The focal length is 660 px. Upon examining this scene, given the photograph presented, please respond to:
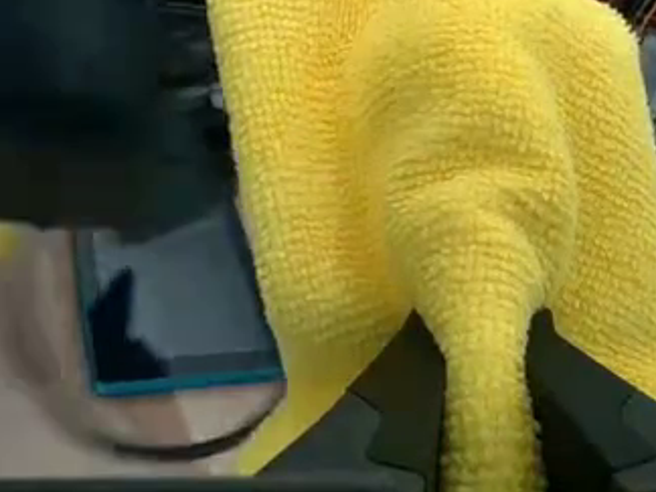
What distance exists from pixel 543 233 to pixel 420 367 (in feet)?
0.10

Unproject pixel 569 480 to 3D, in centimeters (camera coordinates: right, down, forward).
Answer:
(2.6, 2.5, 6.7)

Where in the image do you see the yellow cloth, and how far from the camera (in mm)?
(478, 391), 80 mm

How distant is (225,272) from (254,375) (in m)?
0.08

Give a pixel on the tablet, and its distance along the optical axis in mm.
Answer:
(177, 316), 410 mm

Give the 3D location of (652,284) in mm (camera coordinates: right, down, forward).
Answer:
(55, 7, 104)

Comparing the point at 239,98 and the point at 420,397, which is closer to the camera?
the point at 420,397

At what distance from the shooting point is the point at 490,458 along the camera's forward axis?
0.08 m

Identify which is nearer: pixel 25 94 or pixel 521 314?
pixel 521 314

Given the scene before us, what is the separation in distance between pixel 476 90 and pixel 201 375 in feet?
1.04

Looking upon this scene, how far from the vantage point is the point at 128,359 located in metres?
0.38

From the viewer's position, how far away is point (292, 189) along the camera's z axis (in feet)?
0.35

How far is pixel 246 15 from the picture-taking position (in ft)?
0.38

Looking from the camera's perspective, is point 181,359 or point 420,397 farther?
point 181,359

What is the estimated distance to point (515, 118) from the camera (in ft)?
0.32

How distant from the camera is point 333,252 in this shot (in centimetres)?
10.5

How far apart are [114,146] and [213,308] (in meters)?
0.23

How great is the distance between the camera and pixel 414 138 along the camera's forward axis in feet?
0.33

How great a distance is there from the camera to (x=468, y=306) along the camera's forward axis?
0.281ft
